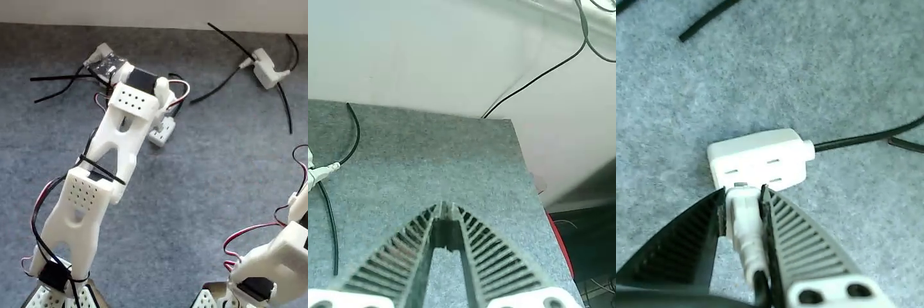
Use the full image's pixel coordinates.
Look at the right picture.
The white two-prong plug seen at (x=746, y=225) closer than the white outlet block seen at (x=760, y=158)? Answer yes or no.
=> yes
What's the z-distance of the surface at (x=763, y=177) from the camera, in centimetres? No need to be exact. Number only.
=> 16
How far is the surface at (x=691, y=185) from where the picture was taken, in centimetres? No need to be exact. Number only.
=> 17
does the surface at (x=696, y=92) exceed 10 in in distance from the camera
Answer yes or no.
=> no
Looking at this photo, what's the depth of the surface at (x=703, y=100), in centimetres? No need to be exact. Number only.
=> 15
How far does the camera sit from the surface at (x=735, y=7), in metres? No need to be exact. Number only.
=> 0.14
